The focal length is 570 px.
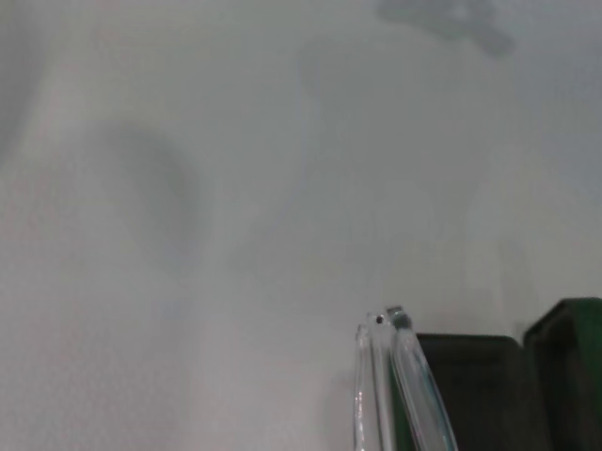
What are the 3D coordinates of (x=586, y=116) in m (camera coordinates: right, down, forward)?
(0.185, -0.074, 0.381)

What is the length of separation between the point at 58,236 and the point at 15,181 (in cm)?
3.6

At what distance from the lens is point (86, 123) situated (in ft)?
0.99

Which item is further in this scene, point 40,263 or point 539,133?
point 539,133

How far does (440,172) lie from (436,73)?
0.08m

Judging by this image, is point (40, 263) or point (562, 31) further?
point (562, 31)

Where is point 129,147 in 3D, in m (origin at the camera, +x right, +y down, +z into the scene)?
(-0.094, -0.042, 0.302)

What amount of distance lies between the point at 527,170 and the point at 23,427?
298 mm

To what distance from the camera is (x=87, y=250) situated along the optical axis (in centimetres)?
27.4

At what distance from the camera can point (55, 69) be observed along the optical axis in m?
0.31

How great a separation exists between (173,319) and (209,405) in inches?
1.67

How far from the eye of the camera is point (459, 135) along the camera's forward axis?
350 millimetres

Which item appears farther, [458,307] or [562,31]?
[562,31]

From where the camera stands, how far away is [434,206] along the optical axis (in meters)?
0.32

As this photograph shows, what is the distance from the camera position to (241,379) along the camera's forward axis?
262 millimetres

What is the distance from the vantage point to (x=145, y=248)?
28.0 centimetres

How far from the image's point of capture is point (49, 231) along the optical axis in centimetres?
27.3

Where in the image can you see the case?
(564, 377)
